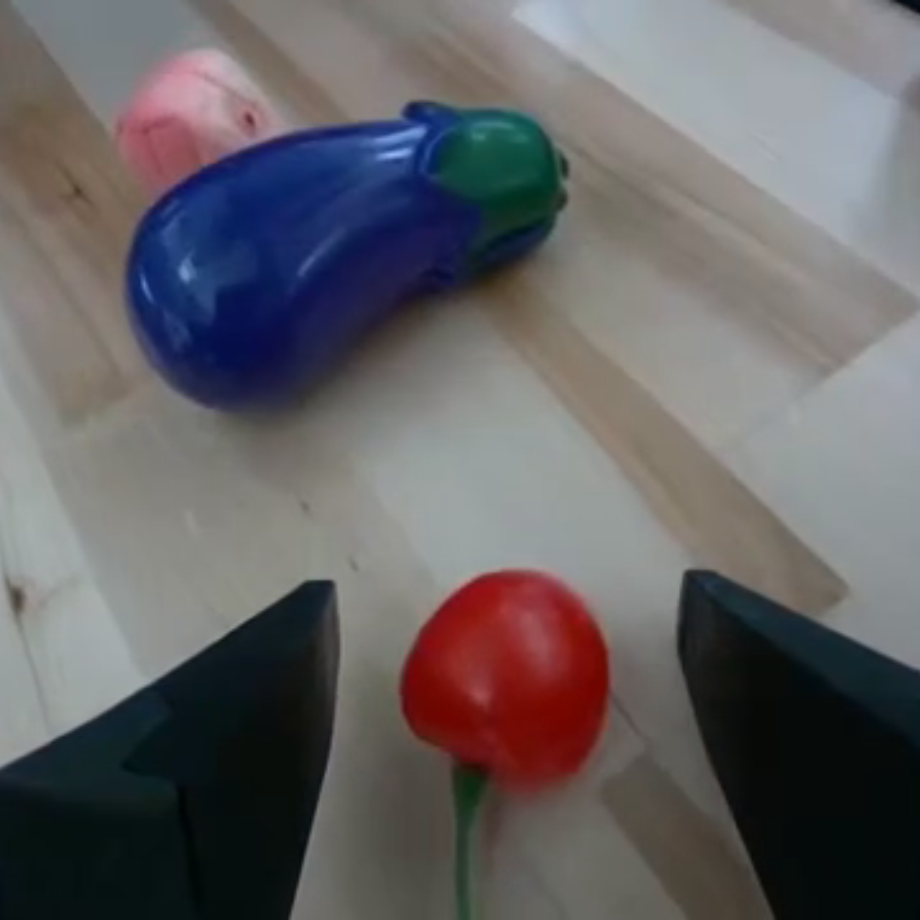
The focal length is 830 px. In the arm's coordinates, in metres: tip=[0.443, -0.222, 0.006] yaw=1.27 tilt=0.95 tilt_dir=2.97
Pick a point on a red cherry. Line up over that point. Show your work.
Red cherry: pixel (507, 670)
Going straight down, the gripper lands at: (504, 612)
Offset right in the image ≈ 0.001 m
Offset up in the image ≈ -0.010 m
Image right, in the arm's axes = (cos(yaw), sin(yaw)) = (cos(1.27), sin(1.27)) = (0.296, 0.955)
Image up, in the arm's axes = (-sin(yaw), cos(yaw)) = (-0.955, 0.296)
Move = offset right × image right + offset up × image up = 0.001 × (0.296, 0.955) + (-0.010) × (-0.955, 0.296) = (0.010, -0.002) m
Target = tip + move = (0.443, -0.222) + (0.010, -0.002) = (0.453, -0.224) m
Length of the move = √(0.010² + (-0.002)²) = 0.010 m
Lined up before the move (within 0.02 m)? 0.010 < 0.02, so yes
